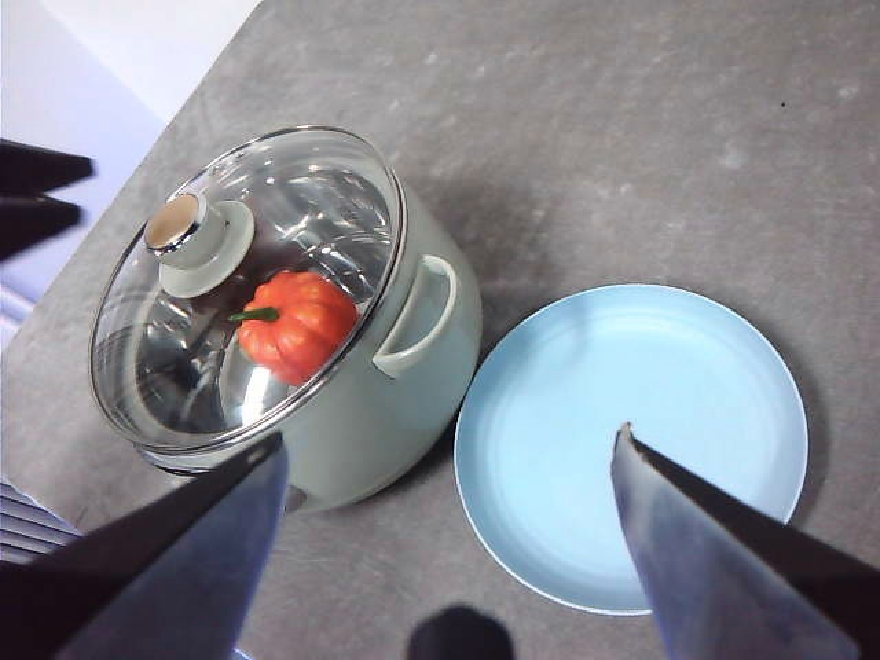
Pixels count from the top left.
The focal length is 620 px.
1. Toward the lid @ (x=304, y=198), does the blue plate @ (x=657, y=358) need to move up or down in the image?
up
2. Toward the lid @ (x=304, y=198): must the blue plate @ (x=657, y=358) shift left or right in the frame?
left
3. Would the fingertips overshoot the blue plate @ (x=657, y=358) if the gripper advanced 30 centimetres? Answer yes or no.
yes
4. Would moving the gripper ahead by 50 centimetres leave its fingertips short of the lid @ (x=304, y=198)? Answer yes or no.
no
